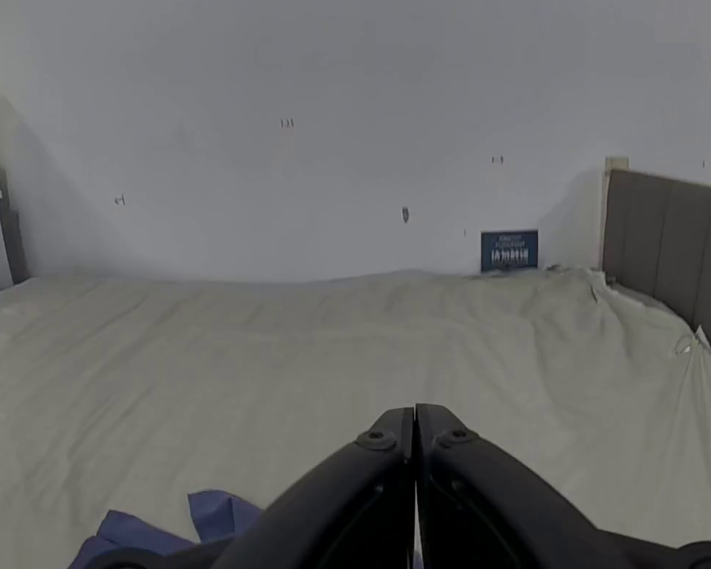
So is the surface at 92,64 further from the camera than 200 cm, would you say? No
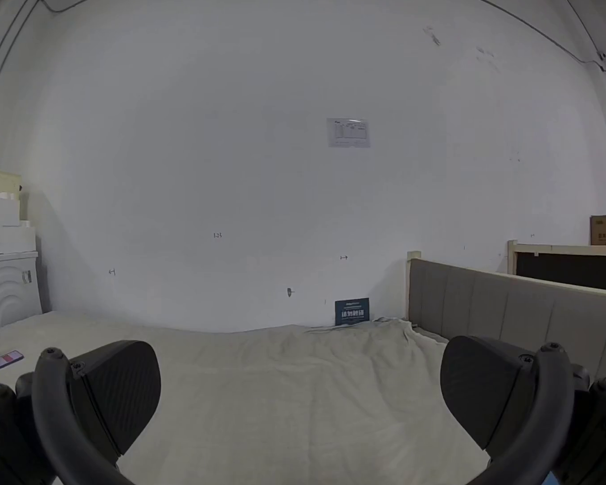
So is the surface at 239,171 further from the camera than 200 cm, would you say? No
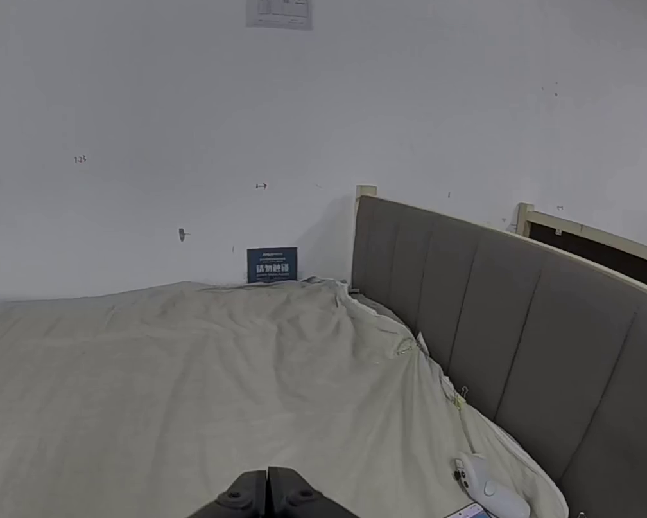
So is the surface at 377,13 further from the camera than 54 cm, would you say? Yes
